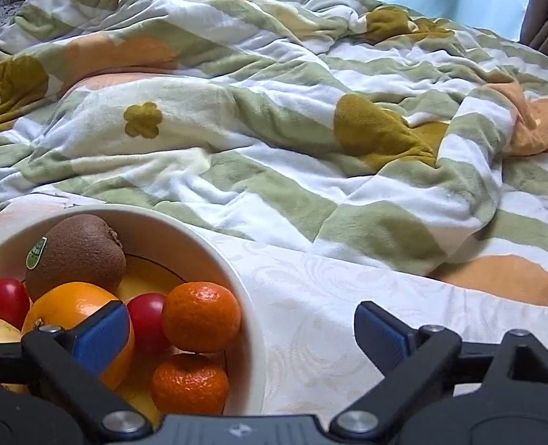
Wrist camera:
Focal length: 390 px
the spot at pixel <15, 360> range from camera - 73 mm
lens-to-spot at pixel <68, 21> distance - 739 mm
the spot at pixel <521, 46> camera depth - 839 mm
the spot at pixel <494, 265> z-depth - 412 mm
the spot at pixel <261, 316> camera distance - 216 mm
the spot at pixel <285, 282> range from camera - 231 mm
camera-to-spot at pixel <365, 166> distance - 528 mm
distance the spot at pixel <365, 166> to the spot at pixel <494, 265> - 217 mm
